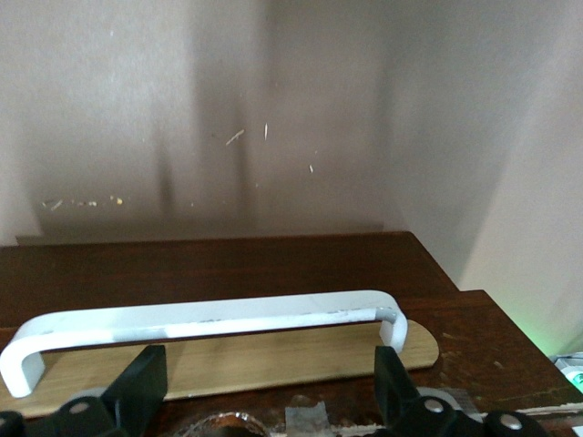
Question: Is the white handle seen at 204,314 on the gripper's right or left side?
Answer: Left

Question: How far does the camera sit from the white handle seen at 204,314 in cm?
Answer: 14.9 cm

